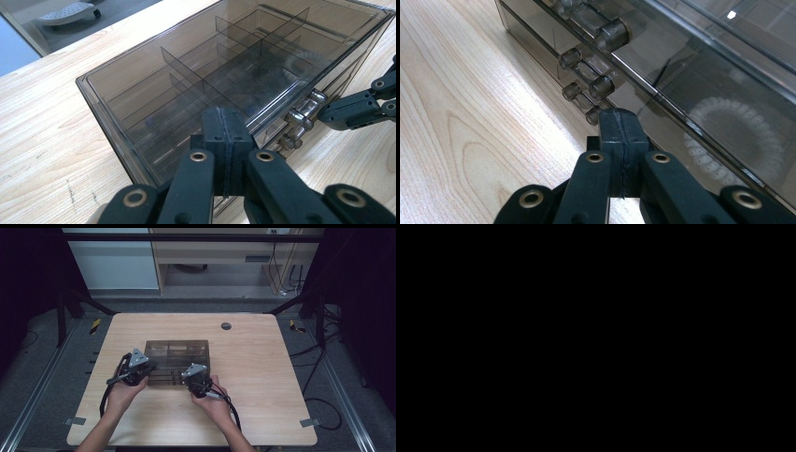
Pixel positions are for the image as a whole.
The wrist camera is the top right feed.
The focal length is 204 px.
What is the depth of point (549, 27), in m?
0.121
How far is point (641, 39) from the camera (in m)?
0.075
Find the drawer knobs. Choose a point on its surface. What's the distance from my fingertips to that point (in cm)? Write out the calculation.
Where the fingertips would meet: pixel (613, 123), depth ≈ 11.2 cm
Drawer knobs: pixel (601, 87), depth ≈ 9.1 cm
Forward = object depth − fingertip depth = 9.1 − 11.2 = -2.1 cm
Right of the fingertips ≈ -0.7 cm
Down from the fingertips ≈ -1.8 cm
Total distance = √(forward² + right² + down²) = √((-2.1)² + (-0.7)² + (-1.8)²) = 2.9 cm
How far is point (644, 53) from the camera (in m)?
0.079
